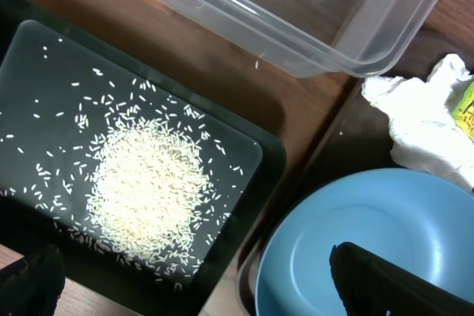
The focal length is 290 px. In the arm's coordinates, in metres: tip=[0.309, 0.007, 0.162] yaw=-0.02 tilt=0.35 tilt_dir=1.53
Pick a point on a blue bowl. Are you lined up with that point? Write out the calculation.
Blue bowl: at (397, 211)
Where the gripper would land: (193, 175)
Error right in the picture ≈ 0.187 m
Error up in the picture ≈ -0.030 m
Picture right, in the arm's axes = (cos(yaw), sin(yaw)) = (cos(-0.02), sin(-0.02)) = (1.000, -0.020)
Picture up, in the arm's axes = (-sin(yaw), cos(yaw)) = (0.020, 1.000)
Move = error right × picture right + error up × picture up = 0.187 × (1.000, -0.020) + (-0.030) × (0.020, 1.000) = (0.186, -0.034) m
New position = tip + move = (0.309, 0.007) + (0.186, -0.034) = (0.495, -0.027) m
Distance to move = √(0.186² + (-0.034)²) = 0.189 m
Lined up (within 0.02 m)? 0.189 ≥ 0.02, so no
